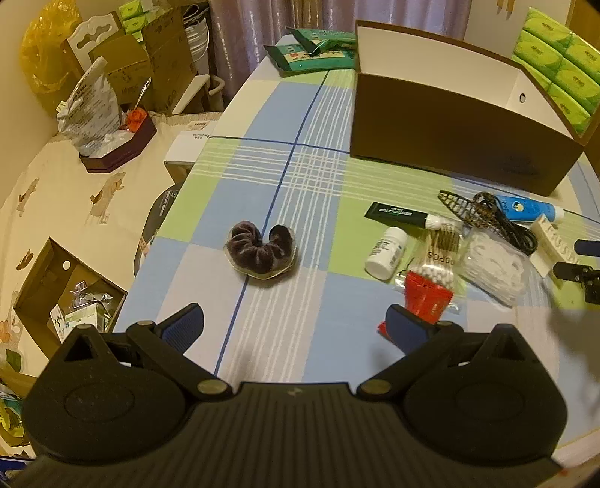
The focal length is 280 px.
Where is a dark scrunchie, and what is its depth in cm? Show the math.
Location: (261, 249)
Edge pixels: (224, 246), (296, 255)
Apparent span = sqrt((296 - 224)^2 + (255 - 246)^2) = 73 px
Actual span ≈ 6.3 cm
Distance from the camera = focal length * actual span / apparent span = 280 * 6.3 / 73 = 24.2 cm
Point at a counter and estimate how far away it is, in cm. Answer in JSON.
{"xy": [285, 180], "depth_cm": 33.1}
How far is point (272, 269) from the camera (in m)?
0.239
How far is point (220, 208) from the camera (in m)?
0.311
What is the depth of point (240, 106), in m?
0.417
